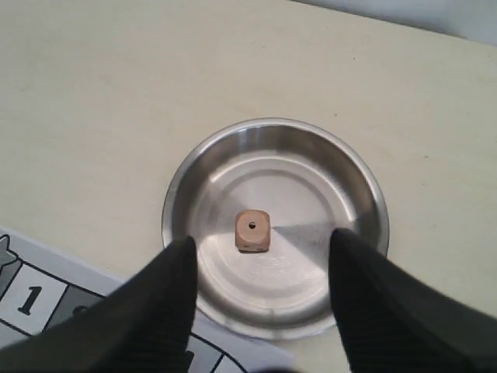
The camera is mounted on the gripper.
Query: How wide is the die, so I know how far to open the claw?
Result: Around 2.7 cm across.
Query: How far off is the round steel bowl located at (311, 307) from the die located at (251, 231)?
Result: The distance is about 7.8 cm.
